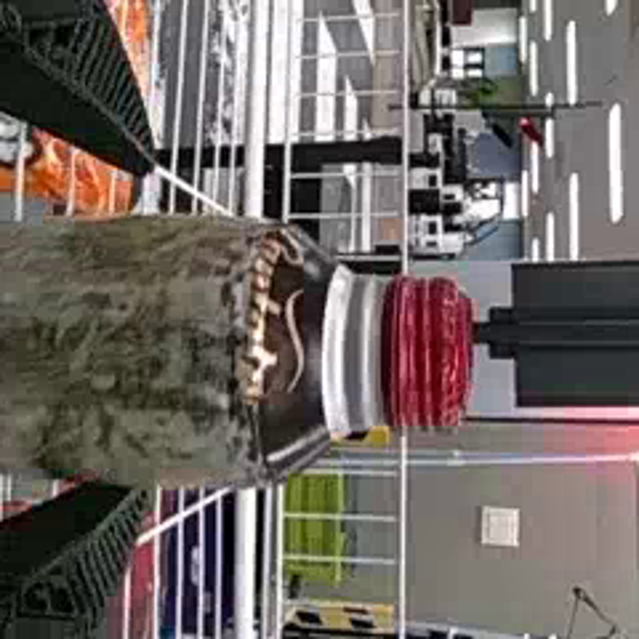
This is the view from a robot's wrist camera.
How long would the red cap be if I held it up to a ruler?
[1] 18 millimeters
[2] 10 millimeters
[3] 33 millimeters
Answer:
3
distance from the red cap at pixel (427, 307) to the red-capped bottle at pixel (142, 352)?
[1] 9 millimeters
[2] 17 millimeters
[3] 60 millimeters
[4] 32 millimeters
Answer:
3
